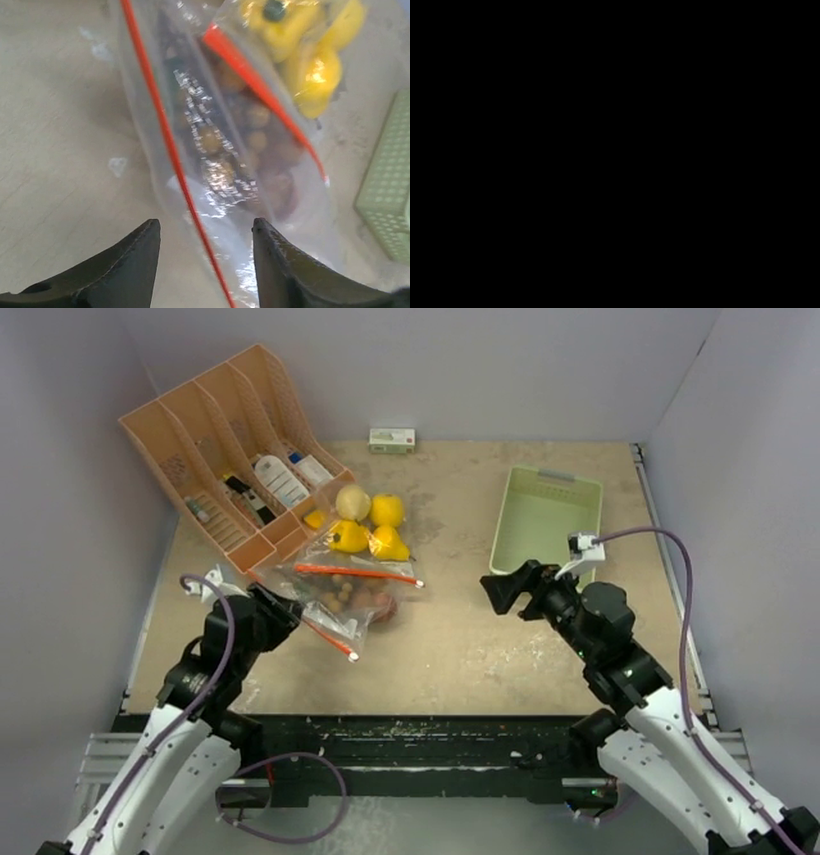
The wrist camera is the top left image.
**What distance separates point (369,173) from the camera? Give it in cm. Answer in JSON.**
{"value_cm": 50.6}

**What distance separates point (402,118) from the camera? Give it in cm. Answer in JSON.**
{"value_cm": 53.6}

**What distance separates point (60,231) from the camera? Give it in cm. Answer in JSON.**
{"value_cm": 24.2}

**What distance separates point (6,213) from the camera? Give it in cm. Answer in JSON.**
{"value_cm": 22.3}

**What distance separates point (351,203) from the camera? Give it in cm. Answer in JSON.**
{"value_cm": 48.8}

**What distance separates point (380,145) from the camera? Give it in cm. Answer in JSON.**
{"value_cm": 53.0}

